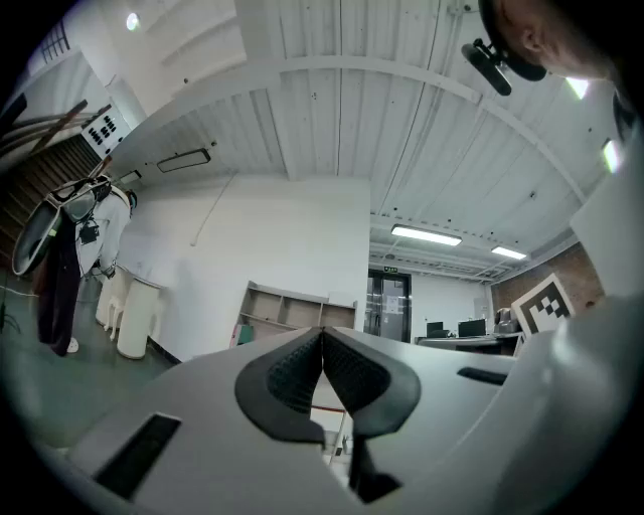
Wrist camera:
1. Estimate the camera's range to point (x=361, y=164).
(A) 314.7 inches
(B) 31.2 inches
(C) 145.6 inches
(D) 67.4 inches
(D) 67.4 inches
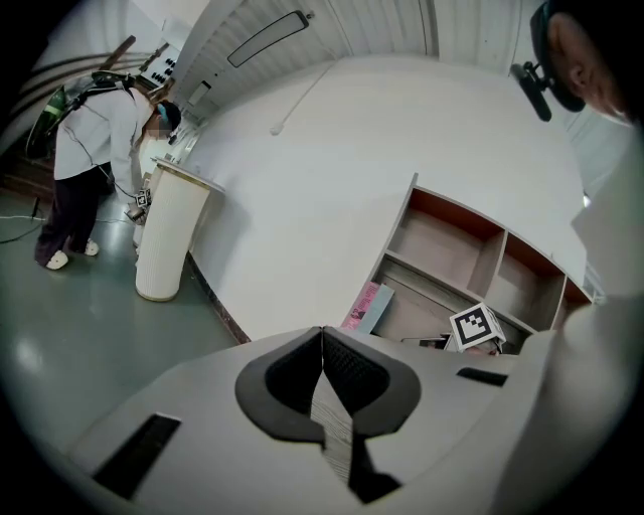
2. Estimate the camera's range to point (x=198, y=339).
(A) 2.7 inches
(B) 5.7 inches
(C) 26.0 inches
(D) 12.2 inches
(C) 26.0 inches
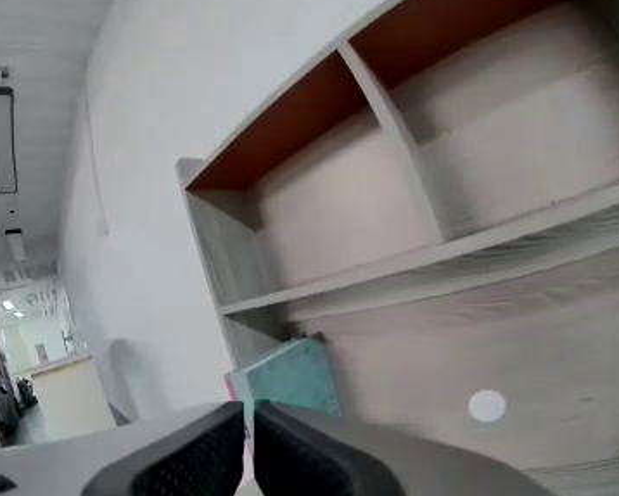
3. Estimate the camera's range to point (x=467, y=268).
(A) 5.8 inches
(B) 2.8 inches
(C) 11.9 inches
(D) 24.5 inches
(C) 11.9 inches
